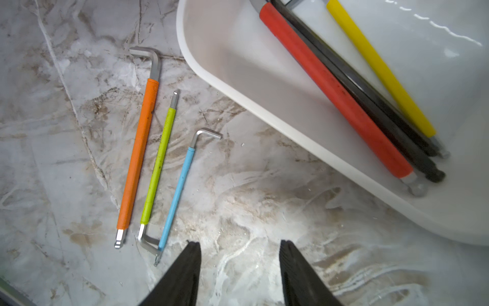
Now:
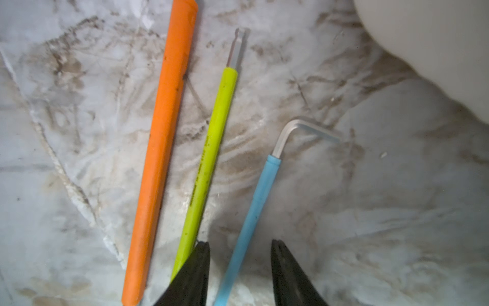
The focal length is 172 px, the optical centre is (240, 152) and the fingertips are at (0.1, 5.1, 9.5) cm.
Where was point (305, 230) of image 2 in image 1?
[209, 185]
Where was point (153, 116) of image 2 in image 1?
[136, 131]
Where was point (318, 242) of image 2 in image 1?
[215, 191]
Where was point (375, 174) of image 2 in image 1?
[240, 154]
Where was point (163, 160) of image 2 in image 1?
[140, 152]
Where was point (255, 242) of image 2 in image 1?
[185, 193]
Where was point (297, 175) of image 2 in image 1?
[204, 157]
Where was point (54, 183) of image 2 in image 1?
[89, 168]
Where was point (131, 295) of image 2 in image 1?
[121, 229]
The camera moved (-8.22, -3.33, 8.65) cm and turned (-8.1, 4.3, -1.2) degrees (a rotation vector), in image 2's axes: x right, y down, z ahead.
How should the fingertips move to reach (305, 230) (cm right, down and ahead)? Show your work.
Same point in image 1: (209, 185)
Lens distortion: small
With the camera's turn undone = (209, 185) rotated by (8.1, -4.3, 1.2) degrees = (196, 160)
Parallax in x = 196 - 305 = -109 px
Pixels from centre = 196 - 240 = -44 px
Depth = (focal length · move right - pixels from centre · move ahead) / parallax = (172 · (-8.22) - (-44) · 8.65) / (-109) = (-1413.84 - (-380.6)) / (-109) = -1033.24 / (-109) = 9.5 cm
Right of the camera ≈ 3.5 cm
Down from the camera ≈ 4.0 cm
Offset = (right, down, depth) - fingertips = (3.5, 4.0, 9.5) - (0.1, 5.1, 9.5) = (3.4, -1.1, 0.0) cm
Between the fingers? maybe
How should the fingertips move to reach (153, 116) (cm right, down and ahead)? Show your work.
Same point in image 1: (136, 131)
Lens distortion: small
With the camera's turn undone = (136, 131) rotated by (8.1, -4.3, 1.2) degrees = (115, 101)
Parallax in x = 115 - 153 = -38 px
Pixels from centre = 115 - 240 = -125 px
Depth = (focal length · move right - pixels from centre · move ahead) / parallax = (172 · (-8.22) - (-125) · 8.65) / (-38) = (-1413.84 - (-1081.25)) / (-38) = -332.59 / (-38) = 8.8 cm
Right of the camera = (x - centre x) · depth / focal length = (153 - 240) · 8.8 / 172 = -4.5 cm
Down from the camera = (y - centre y) · depth / focal length = (116 - 152) · 8.8 / 172 = -1.8 cm
Offset = (right, down, depth) - fingertips = (-4.5, -1.8, 8.8) - (0.1, 5.1, 9.5) = (-4.6, -6.9, -0.7) cm
Between the fingers? no
